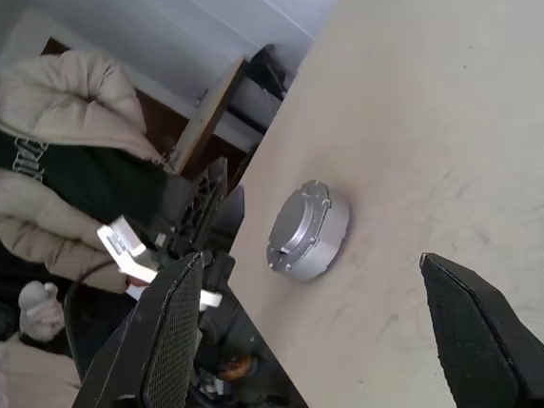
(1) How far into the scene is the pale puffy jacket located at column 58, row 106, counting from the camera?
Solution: It's about 104.4 centimeters away.
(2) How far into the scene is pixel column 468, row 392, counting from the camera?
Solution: It's about 7.7 centimeters away.
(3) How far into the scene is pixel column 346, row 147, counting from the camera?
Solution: It's about 37.2 centimeters away.
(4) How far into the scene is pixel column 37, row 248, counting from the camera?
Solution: It's about 109.8 centimeters away.
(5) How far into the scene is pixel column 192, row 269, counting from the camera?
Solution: It's about 9.5 centimeters away.
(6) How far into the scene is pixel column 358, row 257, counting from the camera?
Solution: It's about 28.0 centimeters away.
